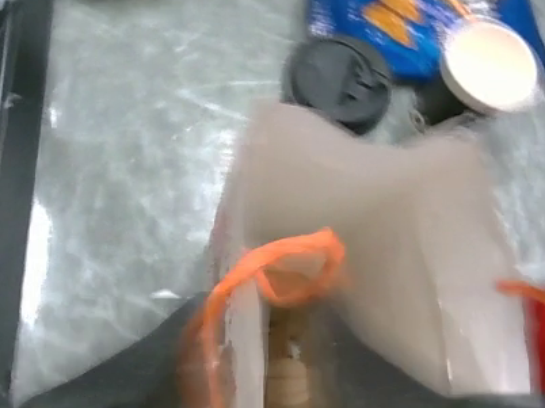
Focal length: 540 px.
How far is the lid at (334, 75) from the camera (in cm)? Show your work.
Physical span ≈ 8.3 cm
Opposite edges: (292, 56), (388, 100)
Span in pixels = √((388 - 292)² + (100 - 56)²) = 106 px
Distance from the camera = focal length × physical span / span in pixels = 540 × 8.3 / 106 = 42.3 cm
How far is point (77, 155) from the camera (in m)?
0.471
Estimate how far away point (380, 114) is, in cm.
42.0
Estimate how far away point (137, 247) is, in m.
0.464
